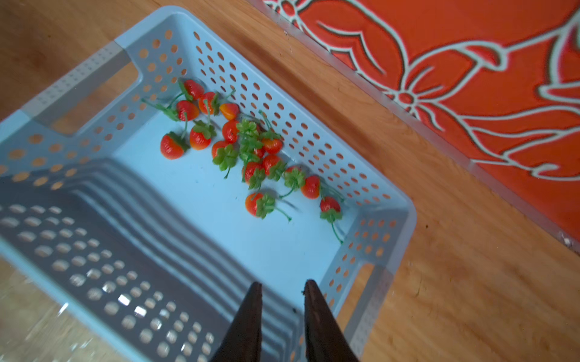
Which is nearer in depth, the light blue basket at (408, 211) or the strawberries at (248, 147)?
The light blue basket.
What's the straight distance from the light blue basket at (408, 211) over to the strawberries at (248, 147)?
Around 17.9 cm.
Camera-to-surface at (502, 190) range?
Around 33.5 cm.
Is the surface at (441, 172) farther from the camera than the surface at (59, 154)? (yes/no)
Yes.
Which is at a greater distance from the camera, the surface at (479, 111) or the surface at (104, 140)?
The surface at (479, 111).
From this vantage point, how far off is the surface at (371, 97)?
Around 32.6 cm.
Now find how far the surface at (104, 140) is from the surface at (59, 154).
Around 3.7 cm.
